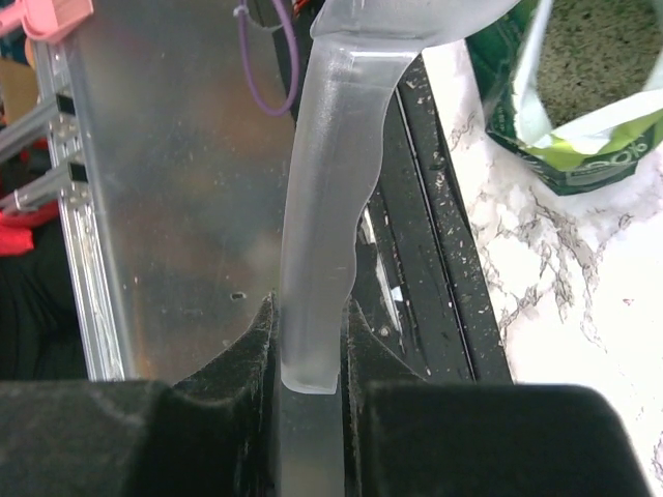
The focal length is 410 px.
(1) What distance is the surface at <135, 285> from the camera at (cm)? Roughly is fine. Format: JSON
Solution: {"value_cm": 61}
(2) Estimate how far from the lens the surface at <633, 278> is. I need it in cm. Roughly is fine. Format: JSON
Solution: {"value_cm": 34}
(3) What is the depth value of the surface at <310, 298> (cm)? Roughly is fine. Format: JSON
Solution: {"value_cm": 12}
